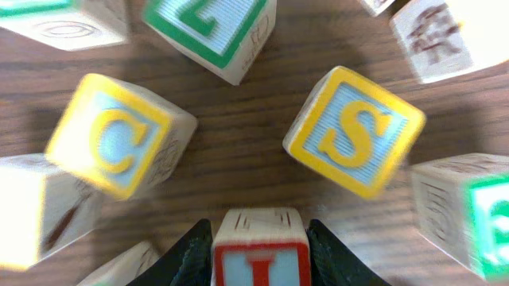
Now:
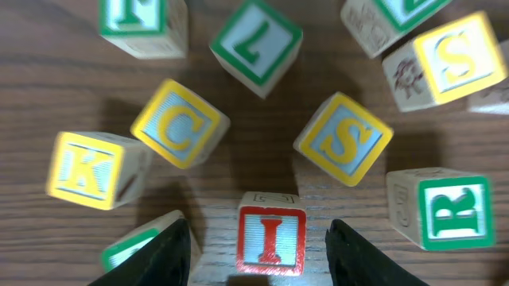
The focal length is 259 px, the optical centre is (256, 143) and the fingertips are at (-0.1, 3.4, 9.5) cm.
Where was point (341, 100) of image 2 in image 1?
[343, 77]
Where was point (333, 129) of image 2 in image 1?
[335, 118]
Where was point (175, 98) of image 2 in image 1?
[103, 98]
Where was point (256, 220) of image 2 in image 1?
[240, 260]
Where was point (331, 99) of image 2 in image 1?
[328, 77]
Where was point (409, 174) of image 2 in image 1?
[443, 168]
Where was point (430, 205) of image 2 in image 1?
[485, 215]
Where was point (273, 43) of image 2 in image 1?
[234, 3]
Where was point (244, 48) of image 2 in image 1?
[193, 14]
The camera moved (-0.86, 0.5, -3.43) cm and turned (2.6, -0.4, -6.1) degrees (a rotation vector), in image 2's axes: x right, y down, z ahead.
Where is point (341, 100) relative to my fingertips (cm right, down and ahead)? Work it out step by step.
Same point in image 1: (343, 77)
Lens distortion: small
Corrected for the turn = (343, 77) rotated by (-2.6, 0.4, 6.1) degrees = (350, 99)
Shift in x = 350 - 341 = 9 px, too small to triangulate
Estimated depth ≈ 11.0 cm
Right of the camera = (x - centre x) · depth / focal length = (341 - 256) · 11.0 / 259 = 3.6 cm
Down from the camera = (y - centre y) · depth / focal length = (100 - 143) · 11.0 / 259 = -1.8 cm
Offset = (right, down, depth) - fingertips = (3.6, -1.8, 11.0) - (-0.1, 3.4, 9.5) = (3.7, -5.2, 1.5) cm
Would the fingertips close on that exact spot? no
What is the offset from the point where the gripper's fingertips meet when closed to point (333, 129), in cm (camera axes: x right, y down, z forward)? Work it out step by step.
Same point in image 1: (335, 118)
Lens distortion: small
Corrected for the turn = (335, 118) rotated by (-2.6, 0.4, 6.1) degrees = (338, 138)
Shift in y = 138 - 129 = 9 px, too small to triangulate
Estimated depth ≈ 11.0 cm
Right of the camera = (x - centre x) · depth / focal length = (333 - 256) · 11.0 / 259 = 3.3 cm
Down from the camera = (y - centre y) · depth / focal length = (129 - 143) · 11.0 / 259 = -0.6 cm
Offset = (right, down, depth) - fingertips = (3.3, -0.6, 11.0) - (-0.1, 3.4, 9.5) = (3.4, -4.0, 1.5) cm
Would the fingertips close on that exact spot? no
